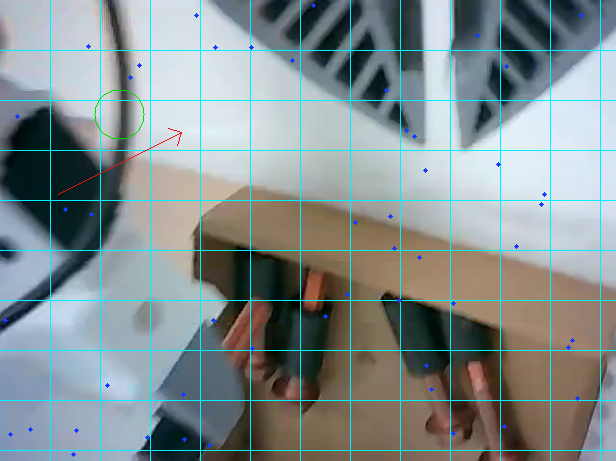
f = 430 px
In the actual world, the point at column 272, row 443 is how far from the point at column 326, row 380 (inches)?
I get 2.5 inches.
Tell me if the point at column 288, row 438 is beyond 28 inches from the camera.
no
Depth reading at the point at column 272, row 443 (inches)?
12.0 inches or so.
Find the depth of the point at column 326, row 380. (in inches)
The point at column 326, row 380 sits about 11.3 inches away.
